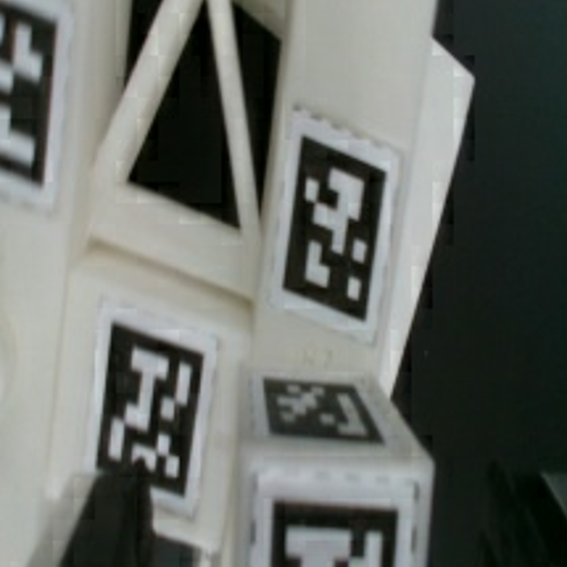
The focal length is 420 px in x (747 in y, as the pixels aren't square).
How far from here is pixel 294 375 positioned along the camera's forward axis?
3.65 inches

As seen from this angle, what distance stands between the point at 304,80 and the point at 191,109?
9.3 cm

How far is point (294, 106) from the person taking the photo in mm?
89

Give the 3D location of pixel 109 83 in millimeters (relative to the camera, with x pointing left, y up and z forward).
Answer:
(42, 27, 101)

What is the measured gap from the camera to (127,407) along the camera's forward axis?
0.302 ft

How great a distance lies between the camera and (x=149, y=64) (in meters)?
0.094

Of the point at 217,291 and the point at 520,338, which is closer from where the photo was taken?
the point at 217,291

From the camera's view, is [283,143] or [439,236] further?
[439,236]

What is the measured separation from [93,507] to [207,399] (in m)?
0.028

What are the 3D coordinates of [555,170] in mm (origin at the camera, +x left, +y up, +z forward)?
(-130, 31, 199)

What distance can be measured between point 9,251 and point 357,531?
0.075 metres

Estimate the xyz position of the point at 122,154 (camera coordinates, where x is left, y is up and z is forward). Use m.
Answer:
(0.036, 0.016, 0.094)

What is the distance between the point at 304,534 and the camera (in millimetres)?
63

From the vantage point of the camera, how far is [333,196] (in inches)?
3.63

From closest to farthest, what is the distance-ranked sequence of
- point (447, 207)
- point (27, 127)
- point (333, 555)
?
1. point (333, 555)
2. point (27, 127)
3. point (447, 207)

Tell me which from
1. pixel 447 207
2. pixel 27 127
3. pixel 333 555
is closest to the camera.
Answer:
pixel 333 555

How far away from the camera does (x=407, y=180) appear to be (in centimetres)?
9.4

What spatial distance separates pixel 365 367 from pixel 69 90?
0.071 metres

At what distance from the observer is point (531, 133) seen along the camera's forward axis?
19.5cm

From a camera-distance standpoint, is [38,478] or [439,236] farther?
[439,236]

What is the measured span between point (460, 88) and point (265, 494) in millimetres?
136

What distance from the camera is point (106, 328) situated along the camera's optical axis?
0.295 ft

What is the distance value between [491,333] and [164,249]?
170 millimetres
